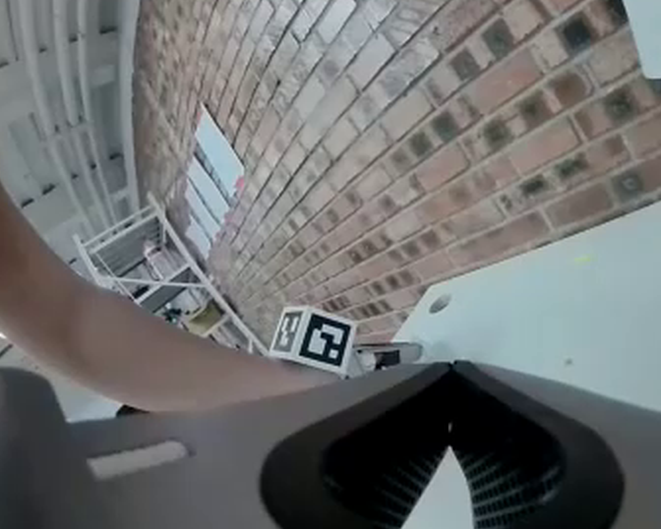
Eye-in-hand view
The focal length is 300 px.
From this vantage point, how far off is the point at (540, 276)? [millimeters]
Its depth is about 391 millimeters.

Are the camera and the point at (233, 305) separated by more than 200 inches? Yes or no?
no

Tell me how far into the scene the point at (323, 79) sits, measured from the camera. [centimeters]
Somewhere near 58.9 centimeters.

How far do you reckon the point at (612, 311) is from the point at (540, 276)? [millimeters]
Looks like 171 millimeters.

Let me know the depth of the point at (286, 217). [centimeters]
It's roughly 101.4 centimeters from the lens.

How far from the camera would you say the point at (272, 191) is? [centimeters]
It's roughly 98.6 centimeters from the lens.

